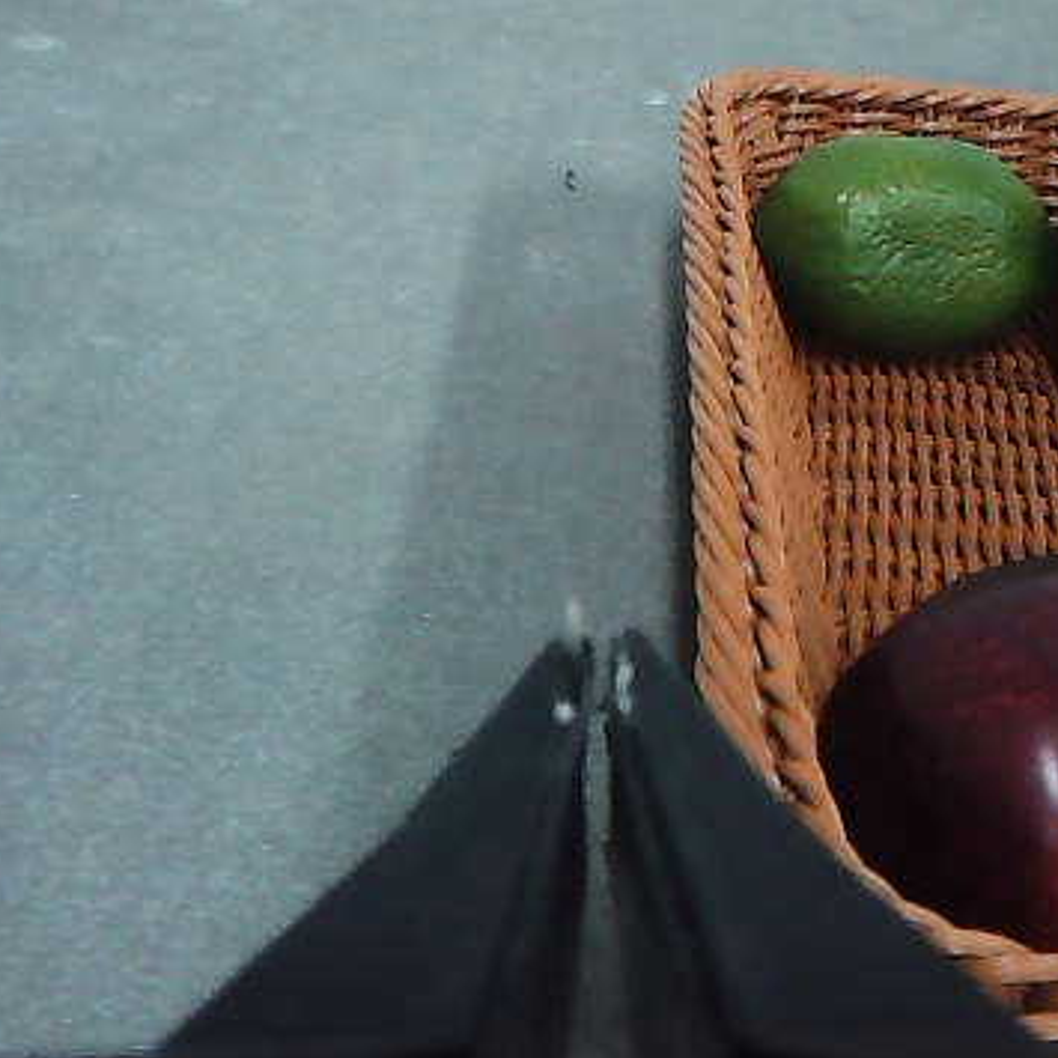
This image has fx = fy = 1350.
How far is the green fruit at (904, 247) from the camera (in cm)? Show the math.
Physical span ~ 5.7 cm
Edges: (904, 135), (904, 353)
Span in the image = 353 - 135 = 218 px
Depth = focal length * physical span / span in the image = 1350 * 5.7 / 218 = 35.3 cm
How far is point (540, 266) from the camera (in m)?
0.418
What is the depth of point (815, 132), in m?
0.399
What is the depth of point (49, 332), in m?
0.360
